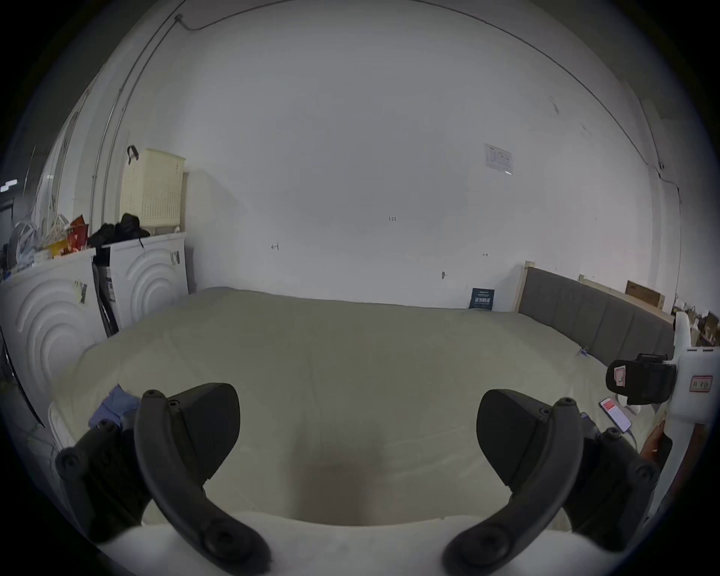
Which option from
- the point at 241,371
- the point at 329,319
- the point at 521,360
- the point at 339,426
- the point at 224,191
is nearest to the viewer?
the point at 339,426

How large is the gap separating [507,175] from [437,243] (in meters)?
0.690

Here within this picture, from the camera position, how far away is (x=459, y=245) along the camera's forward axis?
1127mm

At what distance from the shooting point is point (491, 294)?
1.204 metres

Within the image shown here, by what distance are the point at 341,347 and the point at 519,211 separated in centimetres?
134.6

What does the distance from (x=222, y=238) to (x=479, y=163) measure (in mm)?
1592

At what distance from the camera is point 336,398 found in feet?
1.455

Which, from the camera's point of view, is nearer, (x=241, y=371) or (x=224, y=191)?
(x=241, y=371)

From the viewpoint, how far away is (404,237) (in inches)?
43.79

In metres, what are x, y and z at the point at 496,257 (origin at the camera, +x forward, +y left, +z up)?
(1.148, -0.846, 0.195)

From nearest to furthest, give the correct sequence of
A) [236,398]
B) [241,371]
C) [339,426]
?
[236,398], [339,426], [241,371]

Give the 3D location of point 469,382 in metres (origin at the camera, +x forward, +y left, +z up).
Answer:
(0.512, -0.307, -0.264)

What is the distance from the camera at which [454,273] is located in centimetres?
117.0

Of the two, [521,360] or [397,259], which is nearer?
[521,360]

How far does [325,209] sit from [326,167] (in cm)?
23.0

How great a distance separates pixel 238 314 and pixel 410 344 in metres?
0.708

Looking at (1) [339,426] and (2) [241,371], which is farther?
(2) [241,371]

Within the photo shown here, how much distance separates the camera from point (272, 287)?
1.168m

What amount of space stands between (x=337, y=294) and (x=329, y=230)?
35.5 cm

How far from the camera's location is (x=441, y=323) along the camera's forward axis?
3.023ft

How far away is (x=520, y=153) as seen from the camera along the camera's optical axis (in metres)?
0.958

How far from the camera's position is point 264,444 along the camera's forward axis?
29.2 centimetres

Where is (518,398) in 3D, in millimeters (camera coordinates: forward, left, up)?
(62, -63, -43)
